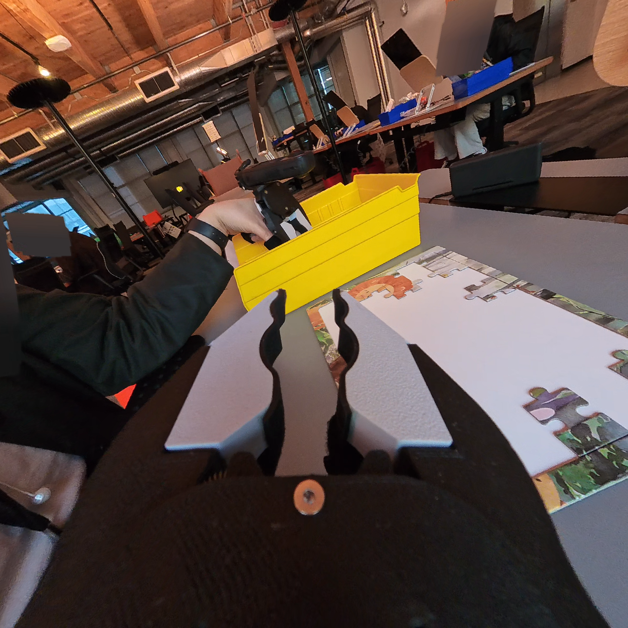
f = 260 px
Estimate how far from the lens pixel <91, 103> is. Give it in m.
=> Close to 4.650 meters.
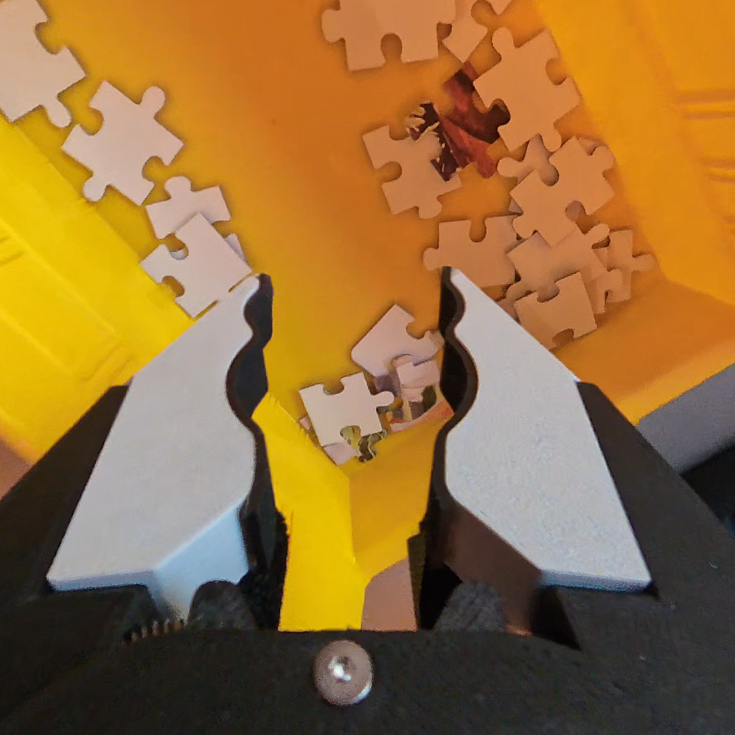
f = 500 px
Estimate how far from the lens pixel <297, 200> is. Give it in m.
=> Close to 0.200 meters.
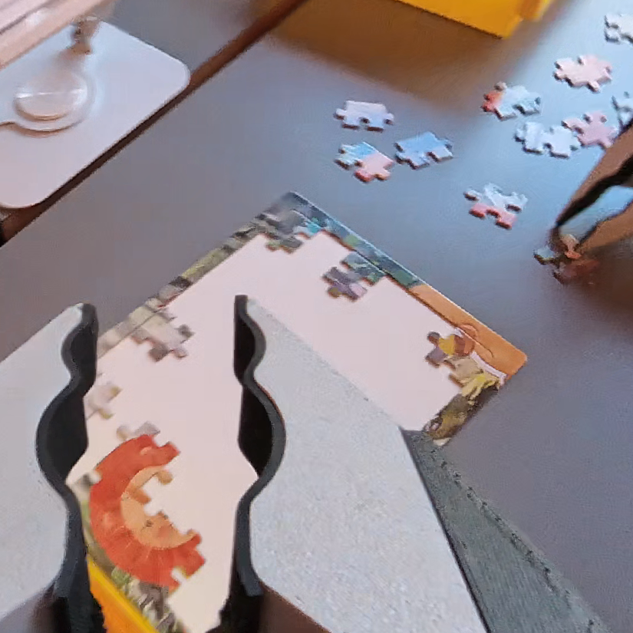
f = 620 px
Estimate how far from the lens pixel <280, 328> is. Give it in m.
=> Close to 0.122 meters.
